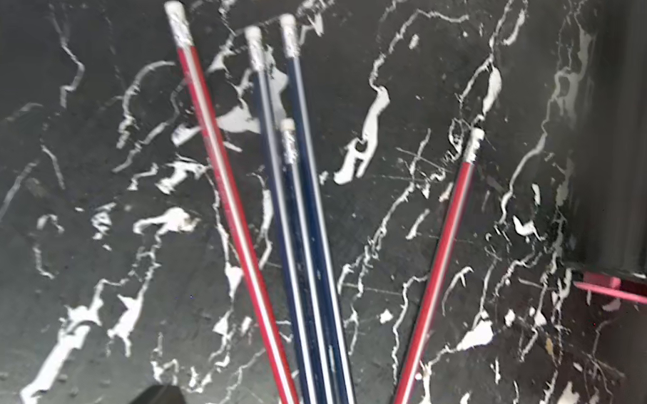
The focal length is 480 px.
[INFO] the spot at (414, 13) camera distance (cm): 24.7
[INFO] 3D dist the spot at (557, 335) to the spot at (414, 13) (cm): 19.2
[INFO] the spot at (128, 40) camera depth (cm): 21.7
